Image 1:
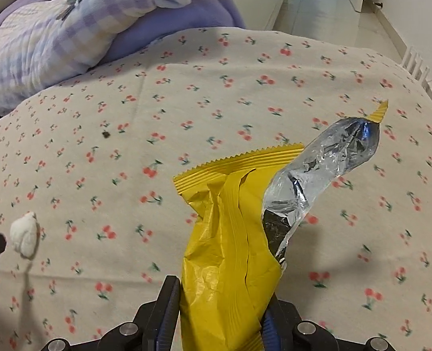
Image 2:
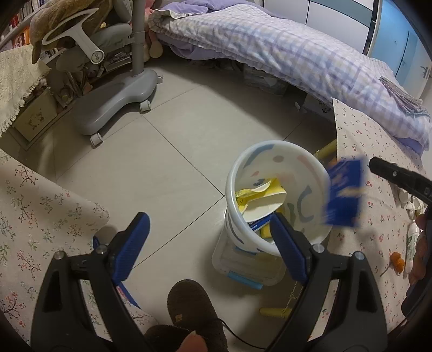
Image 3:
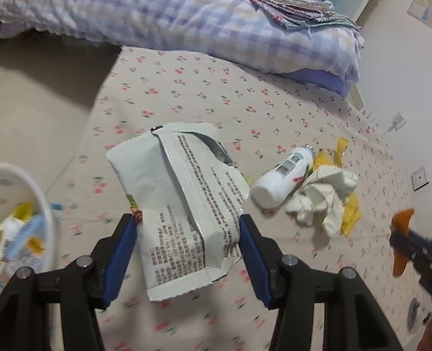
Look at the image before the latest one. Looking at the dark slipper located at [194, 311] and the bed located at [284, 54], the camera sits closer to the dark slipper.
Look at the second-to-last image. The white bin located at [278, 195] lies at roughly three hundred fifteen millimetres from the camera.
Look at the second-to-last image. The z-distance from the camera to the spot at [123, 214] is five hundred eleven millimetres.
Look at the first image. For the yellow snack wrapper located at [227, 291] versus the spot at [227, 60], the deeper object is the spot at [227, 60].
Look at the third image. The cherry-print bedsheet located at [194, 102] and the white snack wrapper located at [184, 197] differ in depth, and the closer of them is the white snack wrapper.
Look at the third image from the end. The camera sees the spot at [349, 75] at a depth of two hundred forty-one millimetres.
